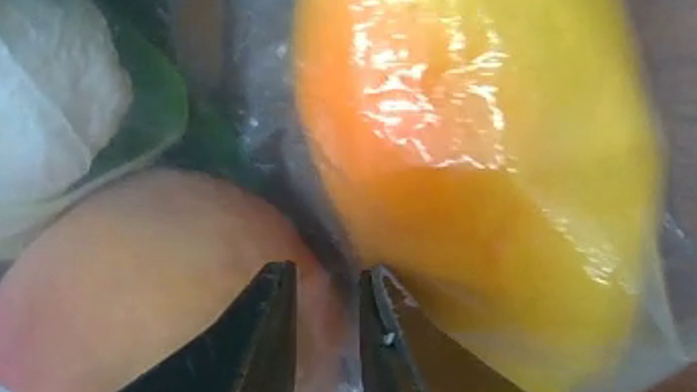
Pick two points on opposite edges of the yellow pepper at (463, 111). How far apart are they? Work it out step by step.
Real size ≈ 5.6 cm
Edge pixels: (315, 161), (635, 55)
Apparent size = sqrt((635 - 315)^2 + (161 - 55)^2) = 337 px
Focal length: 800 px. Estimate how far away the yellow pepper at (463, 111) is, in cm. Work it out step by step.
Distance = focal length * real size / apparent size = 800 * 5.6 / 337 = 13.3 cm
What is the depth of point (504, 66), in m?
0.12
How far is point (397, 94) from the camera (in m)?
0.12
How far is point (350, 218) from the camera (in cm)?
13.8
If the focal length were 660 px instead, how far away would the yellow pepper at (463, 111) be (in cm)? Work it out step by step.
Distance = focal length * real size / apparent size = 660 * 5.6 / 337 = 11.0 cm
